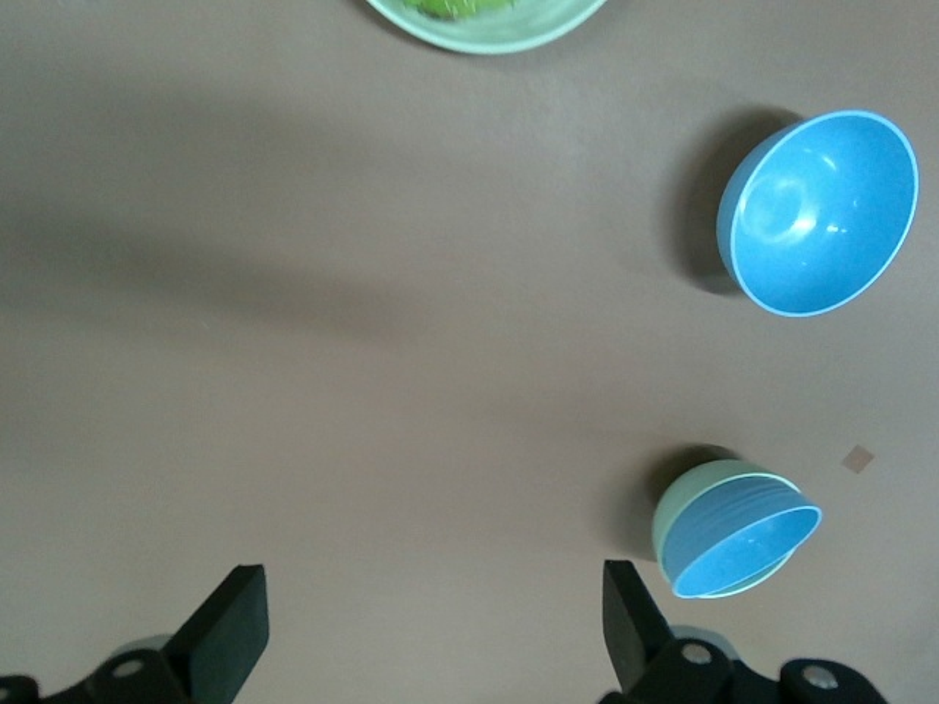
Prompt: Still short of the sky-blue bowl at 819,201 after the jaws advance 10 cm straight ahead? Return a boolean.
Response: true

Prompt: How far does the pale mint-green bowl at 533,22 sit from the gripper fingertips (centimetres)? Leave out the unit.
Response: 31.1

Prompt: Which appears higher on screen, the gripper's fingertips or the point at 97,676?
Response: the gripper's fingertips

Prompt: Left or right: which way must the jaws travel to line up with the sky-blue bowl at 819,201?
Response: right

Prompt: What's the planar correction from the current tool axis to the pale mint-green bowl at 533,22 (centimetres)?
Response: right 4.5, up 24.3

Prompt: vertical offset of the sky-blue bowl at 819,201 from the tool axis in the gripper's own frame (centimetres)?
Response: up 15.3

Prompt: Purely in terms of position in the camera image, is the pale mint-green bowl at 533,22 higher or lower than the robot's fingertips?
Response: higher

